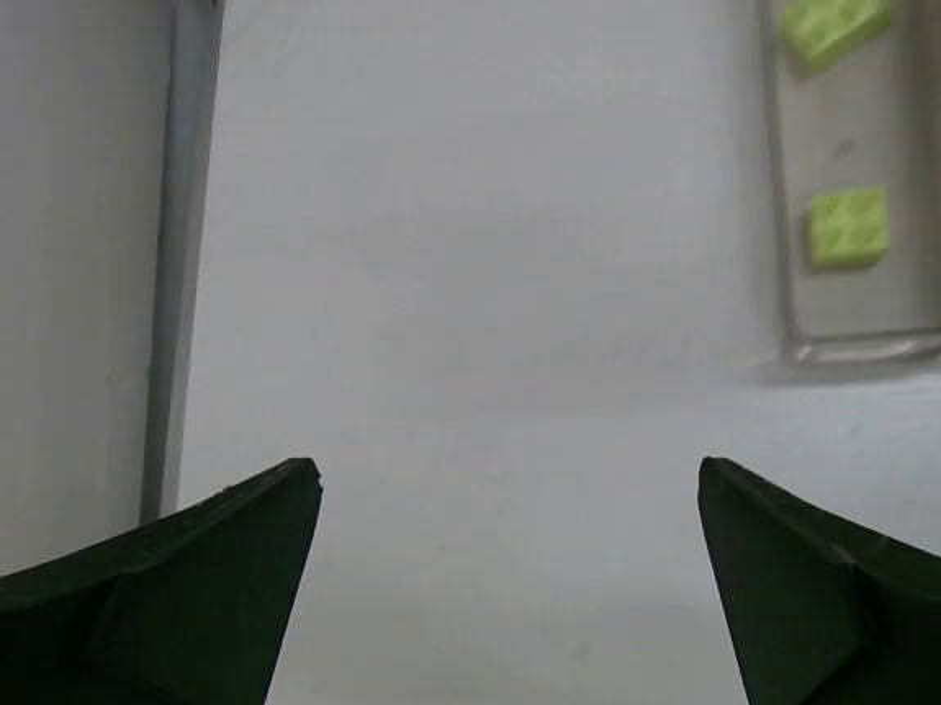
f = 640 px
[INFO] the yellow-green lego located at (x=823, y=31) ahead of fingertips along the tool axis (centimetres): 26.6
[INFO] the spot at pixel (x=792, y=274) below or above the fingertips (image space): above
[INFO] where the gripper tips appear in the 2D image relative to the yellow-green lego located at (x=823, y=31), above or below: below
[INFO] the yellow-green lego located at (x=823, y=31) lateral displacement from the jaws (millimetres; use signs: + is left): -157
